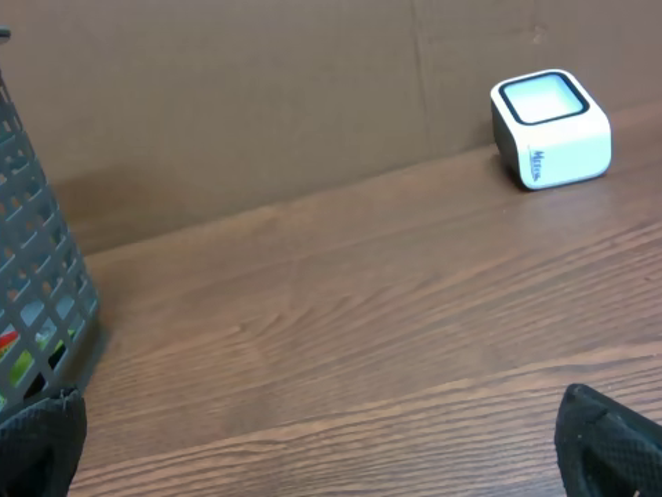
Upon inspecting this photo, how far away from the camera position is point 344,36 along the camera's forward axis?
539 mm

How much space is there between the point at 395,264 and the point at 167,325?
9.09 inches

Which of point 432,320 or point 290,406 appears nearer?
point 290,406

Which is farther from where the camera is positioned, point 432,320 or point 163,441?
point 432,320

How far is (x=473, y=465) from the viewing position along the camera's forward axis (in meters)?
0.247

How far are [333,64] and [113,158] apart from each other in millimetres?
315

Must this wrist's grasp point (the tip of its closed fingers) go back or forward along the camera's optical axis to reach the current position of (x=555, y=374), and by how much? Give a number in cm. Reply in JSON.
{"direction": "forward", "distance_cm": 18.9}

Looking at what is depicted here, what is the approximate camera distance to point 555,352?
298 millimetres

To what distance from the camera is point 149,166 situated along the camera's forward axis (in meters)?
0.599

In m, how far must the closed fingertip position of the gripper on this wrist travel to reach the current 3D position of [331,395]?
0.228

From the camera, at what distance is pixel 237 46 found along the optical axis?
53.5 cm

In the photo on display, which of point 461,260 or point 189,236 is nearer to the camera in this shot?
point 461,260

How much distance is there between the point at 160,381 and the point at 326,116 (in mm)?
381

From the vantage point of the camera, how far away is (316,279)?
440mm

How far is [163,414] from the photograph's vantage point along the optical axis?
1.098ft

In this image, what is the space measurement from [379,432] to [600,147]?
0.363 metres

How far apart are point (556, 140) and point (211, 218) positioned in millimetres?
443

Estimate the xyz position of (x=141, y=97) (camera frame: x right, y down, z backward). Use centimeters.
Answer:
(-24.0, -19.1, -55.6)

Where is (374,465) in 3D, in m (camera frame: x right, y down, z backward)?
(0.025, 0.127, -0.261)

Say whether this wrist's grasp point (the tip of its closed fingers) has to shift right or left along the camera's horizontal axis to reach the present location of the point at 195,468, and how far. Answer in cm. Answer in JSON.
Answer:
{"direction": "left", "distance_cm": 8.4}

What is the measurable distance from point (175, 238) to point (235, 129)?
17.1cm

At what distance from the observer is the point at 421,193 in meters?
0.541

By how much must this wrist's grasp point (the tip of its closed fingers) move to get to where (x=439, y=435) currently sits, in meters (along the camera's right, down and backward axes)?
(0.069, 0.077, -0.173)

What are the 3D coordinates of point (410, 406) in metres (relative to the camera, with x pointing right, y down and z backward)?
(0.051, 0.102, -0.290)

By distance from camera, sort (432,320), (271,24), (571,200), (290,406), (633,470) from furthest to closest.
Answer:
(271,24), (571,200), (432,320), (290,406), (633,470)

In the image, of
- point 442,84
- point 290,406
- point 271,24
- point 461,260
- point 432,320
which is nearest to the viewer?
point 290,406

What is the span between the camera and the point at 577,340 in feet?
0.992
